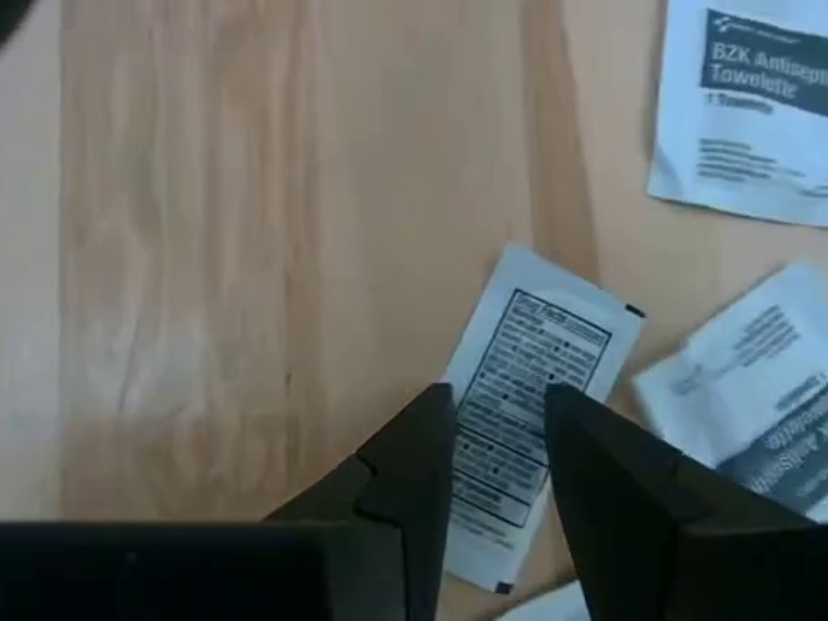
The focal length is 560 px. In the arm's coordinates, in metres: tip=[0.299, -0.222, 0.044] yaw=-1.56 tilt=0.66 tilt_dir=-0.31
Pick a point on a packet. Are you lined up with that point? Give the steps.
Packet: at (754, 144)
Going straight down, the gripper lands at: (501, 413)
Gap right in the image ~ 0.057 m
Gap up in the image ~ 0.059 m
Image right, in the arm's axes = (cos(yaw), sin(yaw)) = (cos(-1.56), sin(-1.56)) = (0.011, -1.000)
Image up, in the arm's axes = (-sin(yaw), cos(yaw)) = (1.000, 0.011)
Move = gap right * image right + gap up * image up = 0.057 * (0.011, -1.000) + 0.059 * (1.000, 0.011) = (0.060, -0.056) m
Goal = tip + move = (0.299, -0.222) + (0.060, -0.056) = (0.359, -0.278) m
Distance to move = sqrt(0.060**2 + (-0.056)**2) = 0.082 m
Lined up (within 0.02 m)? 0.082 >= 0.02, so no
